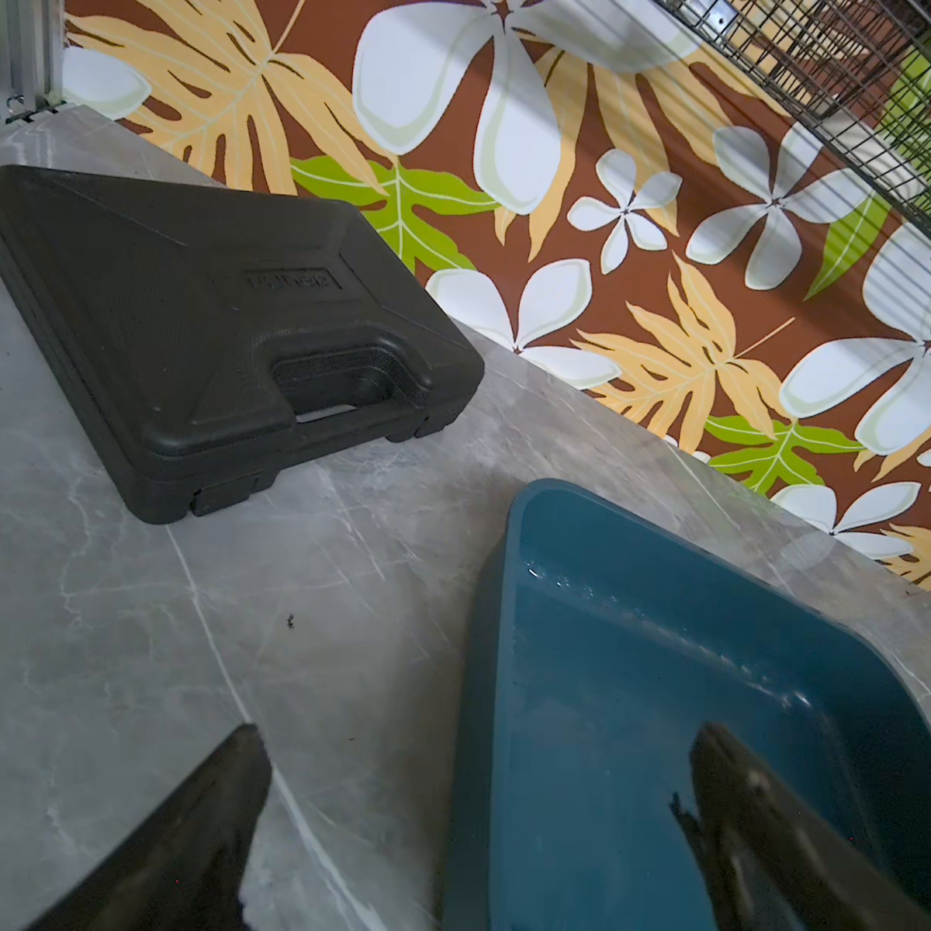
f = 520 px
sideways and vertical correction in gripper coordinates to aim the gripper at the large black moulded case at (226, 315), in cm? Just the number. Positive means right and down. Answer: (-13.1, -2.8)
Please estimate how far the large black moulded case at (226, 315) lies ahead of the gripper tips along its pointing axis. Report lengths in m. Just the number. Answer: 0.213
